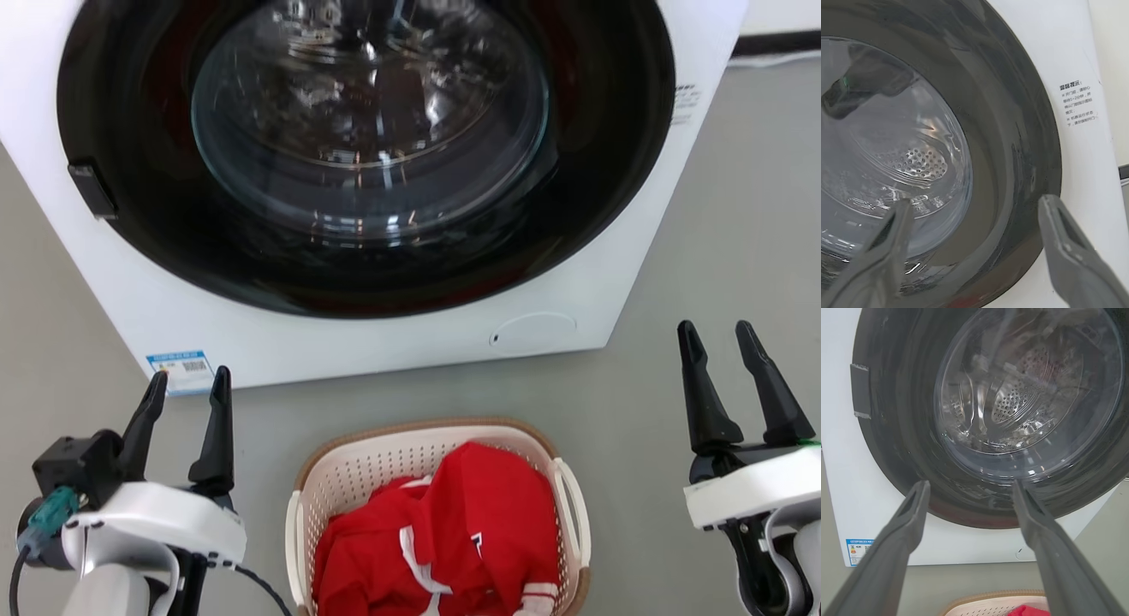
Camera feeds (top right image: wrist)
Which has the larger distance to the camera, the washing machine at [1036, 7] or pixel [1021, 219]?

Pixel [1021, 219], it's more distant.

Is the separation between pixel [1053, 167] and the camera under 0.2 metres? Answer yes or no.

no

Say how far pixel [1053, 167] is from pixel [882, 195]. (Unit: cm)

I get 24.6 centimetres.

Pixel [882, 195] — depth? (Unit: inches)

Its depth is about 17.5 inches.

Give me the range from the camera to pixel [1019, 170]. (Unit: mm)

Roughly 341 millimetres.

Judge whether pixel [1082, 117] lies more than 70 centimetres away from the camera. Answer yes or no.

no

